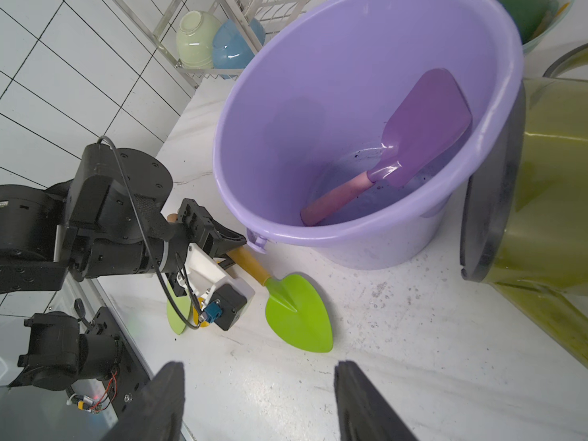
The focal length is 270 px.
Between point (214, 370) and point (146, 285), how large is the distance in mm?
216

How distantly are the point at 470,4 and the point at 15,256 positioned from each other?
37.2cm

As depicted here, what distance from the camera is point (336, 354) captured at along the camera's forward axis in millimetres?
304

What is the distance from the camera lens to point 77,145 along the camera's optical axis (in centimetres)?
53.1

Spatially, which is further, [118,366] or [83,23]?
[83,23]

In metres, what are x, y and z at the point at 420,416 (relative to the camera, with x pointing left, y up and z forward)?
(-0.114, -0.168, 0.260)

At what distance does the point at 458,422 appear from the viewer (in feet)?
0.82

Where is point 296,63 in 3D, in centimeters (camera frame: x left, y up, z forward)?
(-0.1, 15.0, 27.7)

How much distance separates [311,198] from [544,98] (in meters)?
0.23

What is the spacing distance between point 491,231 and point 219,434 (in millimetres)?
352

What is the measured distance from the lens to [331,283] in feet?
1.10

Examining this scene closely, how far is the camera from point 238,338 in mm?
357

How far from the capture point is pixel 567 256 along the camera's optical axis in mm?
198

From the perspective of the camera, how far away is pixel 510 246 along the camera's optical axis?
0.20 m

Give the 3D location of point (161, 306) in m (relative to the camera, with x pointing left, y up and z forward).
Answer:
(0.229, -0.137, 0.431)

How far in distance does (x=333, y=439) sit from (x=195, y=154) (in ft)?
1.65

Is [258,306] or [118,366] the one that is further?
[118,366]

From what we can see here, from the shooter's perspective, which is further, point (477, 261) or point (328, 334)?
point (328, 334)

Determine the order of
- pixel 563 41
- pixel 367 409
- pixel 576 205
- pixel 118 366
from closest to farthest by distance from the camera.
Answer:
pixel 367 409
pixel 576 205
pixel 563 41
pixel 118 366

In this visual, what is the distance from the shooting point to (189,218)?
30.3 centimetres

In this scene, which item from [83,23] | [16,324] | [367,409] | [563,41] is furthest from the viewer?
[83,23]

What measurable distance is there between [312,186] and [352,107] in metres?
0.11

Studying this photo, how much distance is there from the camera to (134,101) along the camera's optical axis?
1.933 feet
